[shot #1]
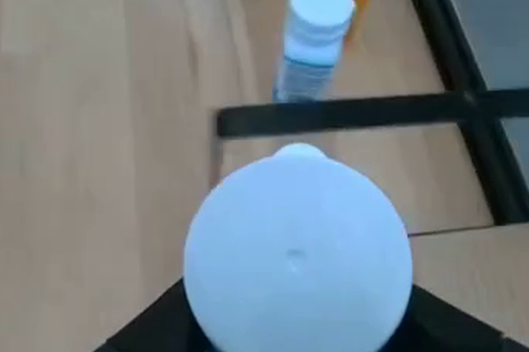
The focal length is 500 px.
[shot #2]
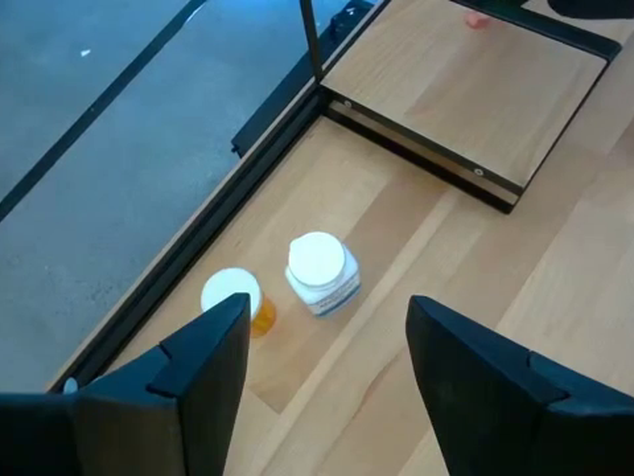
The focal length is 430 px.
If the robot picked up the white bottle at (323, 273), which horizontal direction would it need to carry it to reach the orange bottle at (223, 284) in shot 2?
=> Left.
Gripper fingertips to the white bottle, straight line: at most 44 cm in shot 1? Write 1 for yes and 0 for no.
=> 1
